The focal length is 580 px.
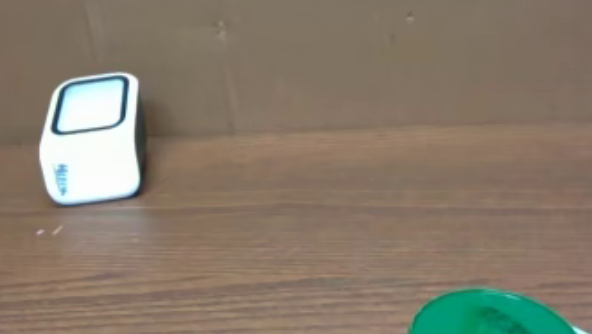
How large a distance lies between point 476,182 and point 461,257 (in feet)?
0.357

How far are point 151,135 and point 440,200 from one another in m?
0.344

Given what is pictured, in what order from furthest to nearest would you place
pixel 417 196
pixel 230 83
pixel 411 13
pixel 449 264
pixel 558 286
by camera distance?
1. pixel 230 83
2. pixel 411 13
3. pixel 417 196
4. pixel 449 264
5. pixel 558 286

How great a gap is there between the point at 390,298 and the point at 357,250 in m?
0.057

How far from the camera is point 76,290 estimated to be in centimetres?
41.9

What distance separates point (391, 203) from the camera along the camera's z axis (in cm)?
48.8

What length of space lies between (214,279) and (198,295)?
0.018m

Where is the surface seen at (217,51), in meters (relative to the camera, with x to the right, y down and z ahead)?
(-0.083, -0.123, 0.610)

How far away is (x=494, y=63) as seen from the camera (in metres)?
0.576

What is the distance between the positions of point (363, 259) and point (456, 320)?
0.596 ft

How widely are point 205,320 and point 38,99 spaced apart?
1.388 feet

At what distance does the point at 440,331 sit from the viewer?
0.238m

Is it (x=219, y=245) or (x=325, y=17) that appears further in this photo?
(x=325, y=17)

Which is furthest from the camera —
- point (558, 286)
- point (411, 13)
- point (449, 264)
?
point (411, 13)

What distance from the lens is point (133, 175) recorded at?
1.727 feet

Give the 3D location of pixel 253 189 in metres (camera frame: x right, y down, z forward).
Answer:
(-0.039, 0.020, 0.531)

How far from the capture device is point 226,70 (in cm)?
61.9

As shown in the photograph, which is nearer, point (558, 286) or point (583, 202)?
point (558, 286)

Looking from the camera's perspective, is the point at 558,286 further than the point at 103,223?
No

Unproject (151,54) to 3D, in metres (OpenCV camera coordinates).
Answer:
(-0.158, -0.122, 0.623)

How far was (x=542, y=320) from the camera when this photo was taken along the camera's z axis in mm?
239

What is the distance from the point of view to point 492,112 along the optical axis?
0.598 m

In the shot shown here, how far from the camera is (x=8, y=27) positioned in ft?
2.079
